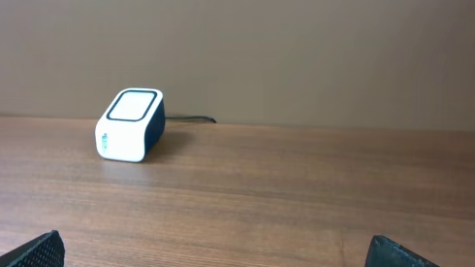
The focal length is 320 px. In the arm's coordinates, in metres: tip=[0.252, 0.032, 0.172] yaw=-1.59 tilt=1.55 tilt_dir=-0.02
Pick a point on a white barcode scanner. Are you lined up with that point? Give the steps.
White barcode scanner: at (131, 123)
Spot straight below the gripper: below the image
Error right in the image ≈ -0.142 m
Error up in the image ≈ 0.387 m
Image right, in the arm's axes = (cos(yaw), sin(yaw)) = (cos(-1.59), sin(-1.59)) = (-0.019, -1.000)
Image up, in the arm's axes = (-sin(yaw), cos(yaw)) = (1.000, -0.019)
Move = error right × image right + error up × image up = -0.142 × (-0.019, -1.000) + 0.387 × (1.000, -0.019) = (0.390, 0.135) m
New position = tip + move = (0.252, 0.032) + (0.390, 0.135) = (0.642, 0.167) m
Length of the move = √(0.390² + 0.135²) = 0.413 m
Lined up (within 0.02 m)? 0.413 ≥ 0.02, so no
